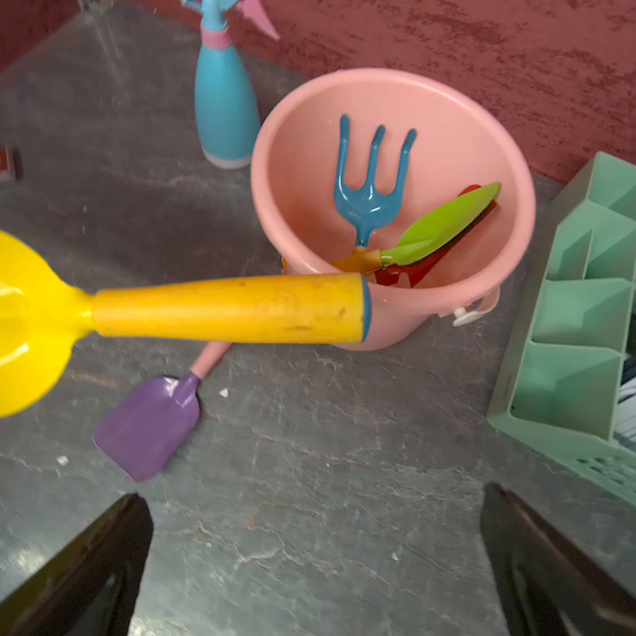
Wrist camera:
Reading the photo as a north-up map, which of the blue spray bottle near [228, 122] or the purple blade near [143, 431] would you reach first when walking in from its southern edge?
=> The purple blade
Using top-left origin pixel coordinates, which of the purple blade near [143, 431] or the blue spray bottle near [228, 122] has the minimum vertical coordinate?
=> The blue spray bottle
